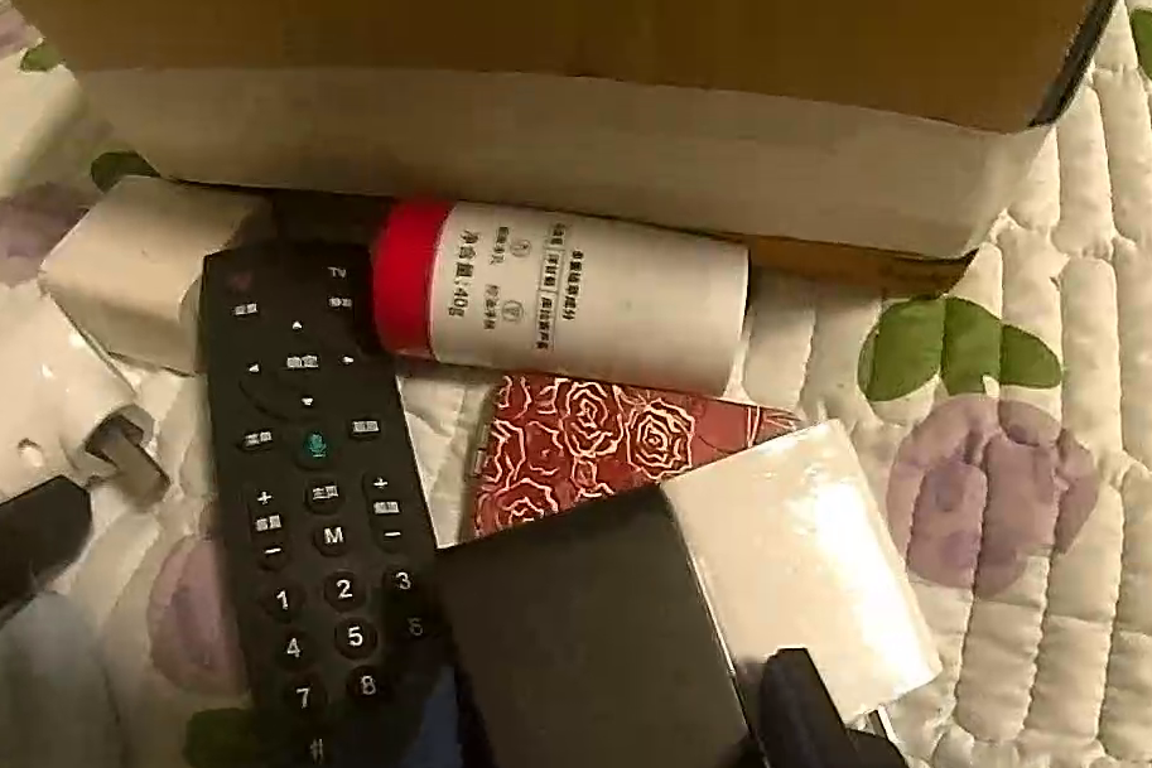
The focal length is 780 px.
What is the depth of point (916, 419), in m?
0.159
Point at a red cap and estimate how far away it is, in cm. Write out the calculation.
Pixel: (408, 275)
Edges: (394, 353), (416, 199)
Size in the image = √((416 - 394)² + (353 - 199)²) = 156 px
True size ≈ 3.3 cm
Distance from the camera = focal length × true size / size in the image = 780 × 3.3 / 156 = 16.5 cm
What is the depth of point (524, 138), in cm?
13.8
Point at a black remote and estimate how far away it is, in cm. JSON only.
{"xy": [314, 473], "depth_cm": 14.5}
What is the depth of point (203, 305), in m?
0.160
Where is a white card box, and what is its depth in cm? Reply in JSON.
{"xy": [806, 547], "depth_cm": 13.1}
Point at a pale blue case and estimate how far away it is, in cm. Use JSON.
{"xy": [42, 711], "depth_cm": 13.4}
